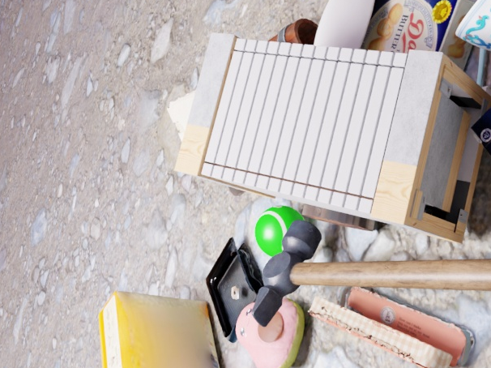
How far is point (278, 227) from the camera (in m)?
0.88
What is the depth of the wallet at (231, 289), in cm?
100.1
